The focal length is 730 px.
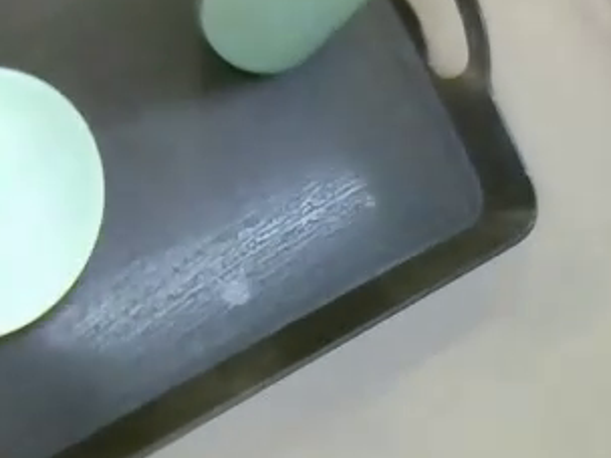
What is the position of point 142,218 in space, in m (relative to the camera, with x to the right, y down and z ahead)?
(-0.081, -0.006, 0.359)

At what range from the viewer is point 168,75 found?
377mm

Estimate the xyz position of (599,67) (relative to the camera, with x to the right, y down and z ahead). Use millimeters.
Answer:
(217, -127, 514)

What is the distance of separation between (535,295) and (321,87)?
0.198m

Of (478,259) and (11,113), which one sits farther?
(478,259)

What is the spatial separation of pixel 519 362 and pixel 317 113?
0.206 metres

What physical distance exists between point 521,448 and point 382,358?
0.405ft

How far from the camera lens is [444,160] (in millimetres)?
447

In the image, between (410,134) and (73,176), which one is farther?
(410,134)

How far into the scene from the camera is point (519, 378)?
0.455 meters

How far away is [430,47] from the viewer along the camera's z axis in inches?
18.01

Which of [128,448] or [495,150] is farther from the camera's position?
[495,150]

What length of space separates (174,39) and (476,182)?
0.205 m

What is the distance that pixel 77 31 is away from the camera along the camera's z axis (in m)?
0.359

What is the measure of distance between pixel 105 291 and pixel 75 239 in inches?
1.37

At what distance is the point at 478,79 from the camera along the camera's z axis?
468 millimetres

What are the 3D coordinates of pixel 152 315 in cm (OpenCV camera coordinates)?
(-7.6, 4.1, 35.4)

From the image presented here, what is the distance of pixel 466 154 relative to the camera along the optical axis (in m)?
0.454

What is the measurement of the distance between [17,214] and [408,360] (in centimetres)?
23.4

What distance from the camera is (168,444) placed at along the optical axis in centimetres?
35.2

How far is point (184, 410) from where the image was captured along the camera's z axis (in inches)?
13.88
